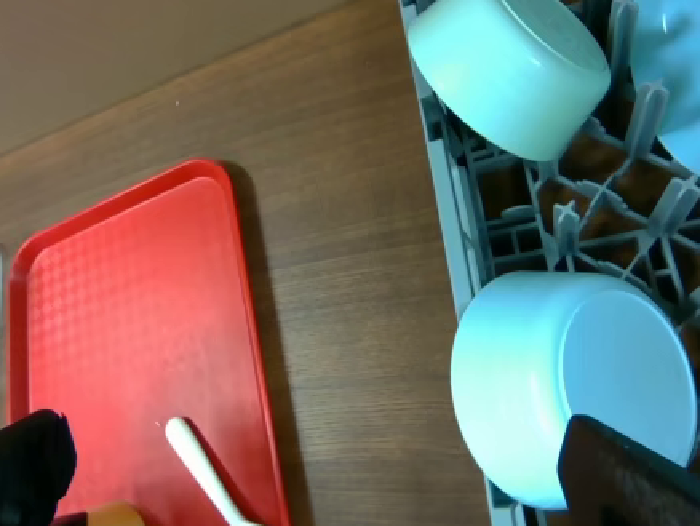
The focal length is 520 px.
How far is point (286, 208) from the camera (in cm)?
44.5
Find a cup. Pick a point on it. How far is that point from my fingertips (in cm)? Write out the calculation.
Where the fingertips would meet: at (310, 438), depth ≈ 9.5 cm
Cup: at (510, 59), depth ≈ 25.4 cm
Forward = object depth - fingertip depth = 25.4 - 9.5 = 15.9 cm
Right of the fingertips ≈ 9.8 cm
Down from the fingertips ≈ -12.8 cm
Total distance = √(forward² + right² + down²) = √(15.9² + 9.8² + (-12.8)²) = 22.6 cm
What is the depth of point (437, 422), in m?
0.351
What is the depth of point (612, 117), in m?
0.335
